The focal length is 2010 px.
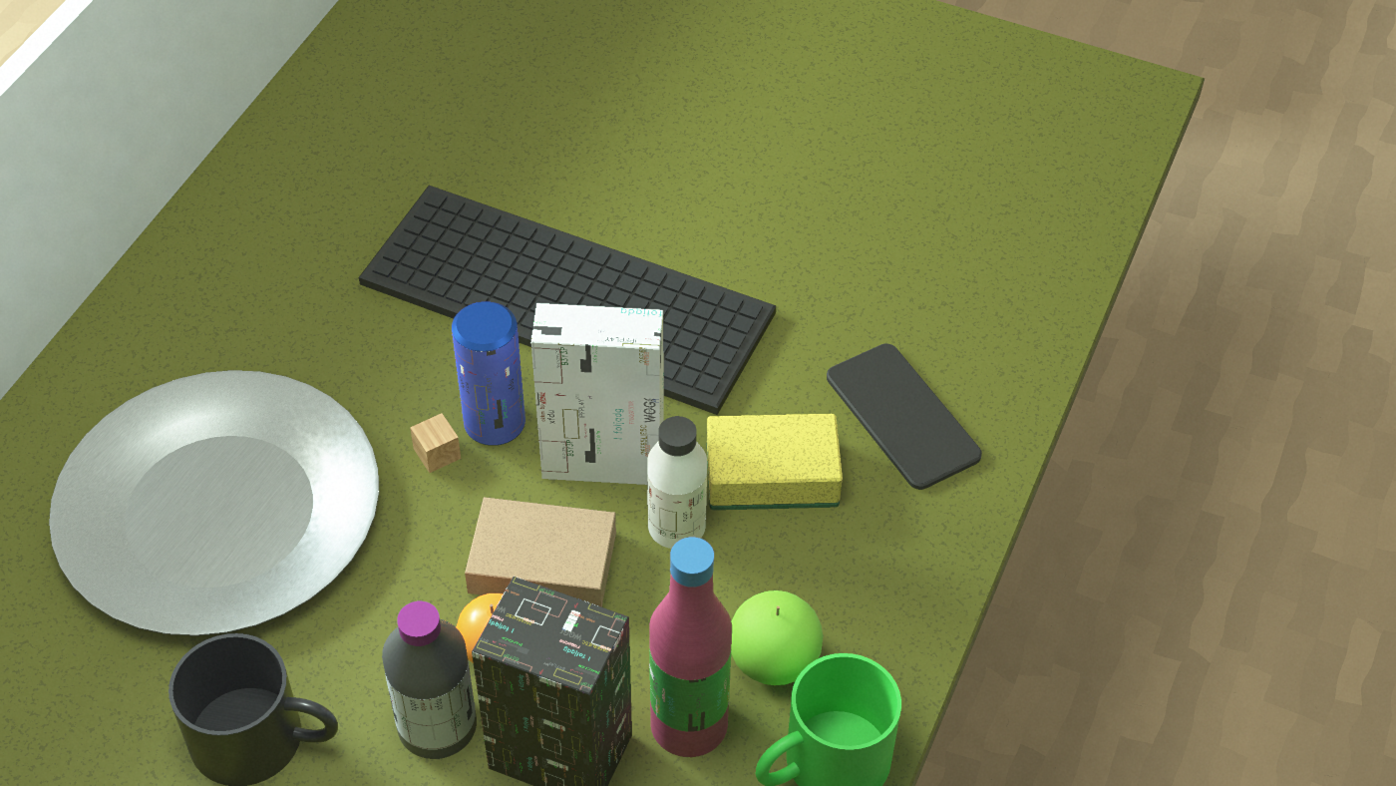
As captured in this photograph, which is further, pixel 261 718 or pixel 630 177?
pixel 630 177

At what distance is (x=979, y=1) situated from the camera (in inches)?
119.79

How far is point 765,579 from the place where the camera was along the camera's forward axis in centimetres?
164.2

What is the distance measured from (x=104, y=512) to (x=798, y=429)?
581 mm

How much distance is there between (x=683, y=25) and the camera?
206.6 cm

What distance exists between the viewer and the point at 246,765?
1.50 m

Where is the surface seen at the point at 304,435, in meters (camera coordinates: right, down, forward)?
(-0.336, 0.036, 1.716)

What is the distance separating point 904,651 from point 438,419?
1.440 ft

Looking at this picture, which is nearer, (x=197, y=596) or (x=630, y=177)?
(x=197, y=596)

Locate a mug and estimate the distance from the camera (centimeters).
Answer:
(234, 699), 156.1 centimeters

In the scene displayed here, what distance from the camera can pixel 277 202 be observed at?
6.237 feet

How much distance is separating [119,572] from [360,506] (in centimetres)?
19.9

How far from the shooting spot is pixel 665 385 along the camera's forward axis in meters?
1.75

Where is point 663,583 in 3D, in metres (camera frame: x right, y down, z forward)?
(-0.028, 0.155, 1.638)

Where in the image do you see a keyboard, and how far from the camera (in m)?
(566,268), 1.830 m

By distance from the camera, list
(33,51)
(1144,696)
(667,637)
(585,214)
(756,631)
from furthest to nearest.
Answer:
(1144,696) > (585,214) > (33,51) > (756,631) > (667,637)

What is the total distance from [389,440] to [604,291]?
240 millimetres

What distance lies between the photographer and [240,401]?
68.23 inches

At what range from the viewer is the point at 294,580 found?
162.0cm
